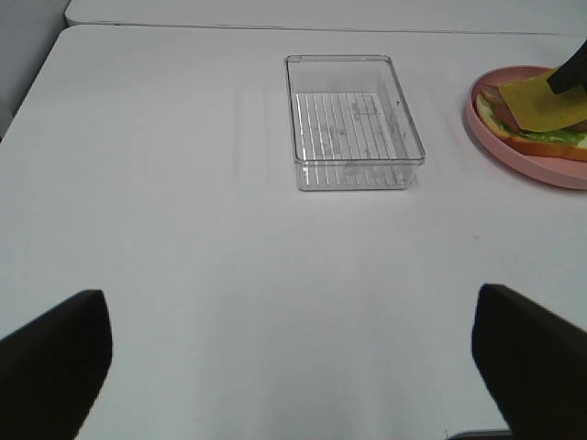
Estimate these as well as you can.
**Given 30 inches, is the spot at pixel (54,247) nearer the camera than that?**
Yes

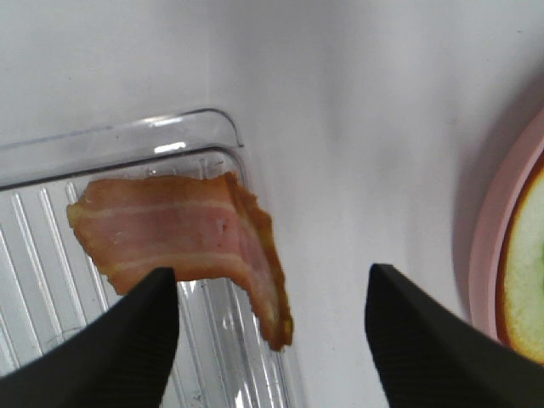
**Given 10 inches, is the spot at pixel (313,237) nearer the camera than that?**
Yes

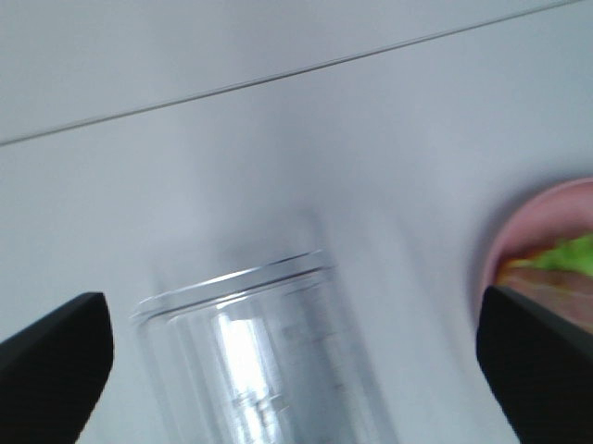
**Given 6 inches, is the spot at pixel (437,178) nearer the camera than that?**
No

